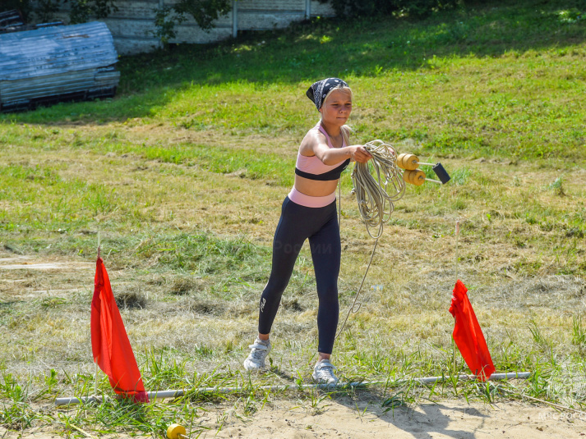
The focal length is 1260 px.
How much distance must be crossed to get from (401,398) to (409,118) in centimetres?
1900

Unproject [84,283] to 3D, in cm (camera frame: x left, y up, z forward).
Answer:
(201, -62, 1216)

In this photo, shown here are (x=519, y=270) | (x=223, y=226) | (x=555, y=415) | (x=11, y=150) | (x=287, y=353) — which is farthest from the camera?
(x=11, y=150)

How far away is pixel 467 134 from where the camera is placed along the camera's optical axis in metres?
24.4

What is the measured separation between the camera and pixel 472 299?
11.9 meters

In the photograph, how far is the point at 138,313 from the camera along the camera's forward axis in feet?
35.0

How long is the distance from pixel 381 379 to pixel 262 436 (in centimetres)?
154

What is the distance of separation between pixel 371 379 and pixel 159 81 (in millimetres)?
30513

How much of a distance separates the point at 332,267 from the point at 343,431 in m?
1.33

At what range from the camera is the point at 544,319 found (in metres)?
10.6

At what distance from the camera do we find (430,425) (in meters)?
7.22

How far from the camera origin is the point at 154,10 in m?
43.8

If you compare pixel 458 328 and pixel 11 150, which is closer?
pixel 458 328

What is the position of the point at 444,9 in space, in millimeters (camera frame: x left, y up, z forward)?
(-5013, 6975, 41873)

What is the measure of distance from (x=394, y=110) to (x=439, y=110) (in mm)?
1133

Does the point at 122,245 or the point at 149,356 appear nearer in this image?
the point at 149,356

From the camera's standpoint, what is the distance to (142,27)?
44787mm

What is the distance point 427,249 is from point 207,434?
8.09 m

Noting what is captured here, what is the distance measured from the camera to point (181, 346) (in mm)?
9209

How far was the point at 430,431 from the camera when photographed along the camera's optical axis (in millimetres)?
7077

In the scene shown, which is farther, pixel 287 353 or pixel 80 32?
pixel 80 32

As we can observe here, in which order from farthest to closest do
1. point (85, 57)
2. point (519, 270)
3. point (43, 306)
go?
point (85, 57) > point (519, 270) > point (43, 306)

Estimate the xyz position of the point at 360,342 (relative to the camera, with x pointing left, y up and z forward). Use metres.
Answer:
(-0.51, -0.93, 9.53)
